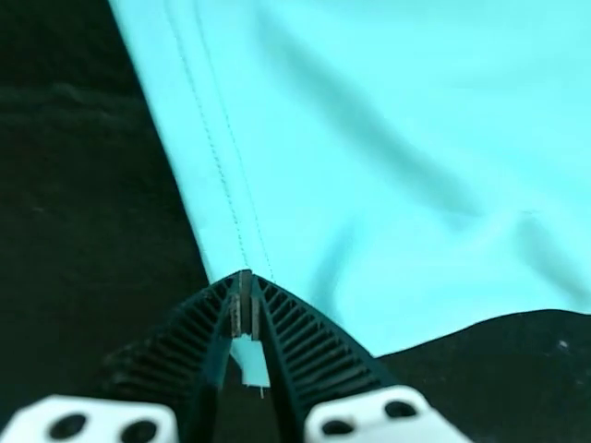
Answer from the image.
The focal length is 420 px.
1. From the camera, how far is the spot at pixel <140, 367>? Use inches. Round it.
3 inches
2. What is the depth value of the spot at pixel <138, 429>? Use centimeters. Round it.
7 centimeters
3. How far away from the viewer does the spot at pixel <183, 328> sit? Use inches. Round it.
4 inches
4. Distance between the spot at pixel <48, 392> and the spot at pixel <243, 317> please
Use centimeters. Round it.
13 centimeters
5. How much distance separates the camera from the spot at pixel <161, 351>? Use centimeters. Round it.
9 centimeters
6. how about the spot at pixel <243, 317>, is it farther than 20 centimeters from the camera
no
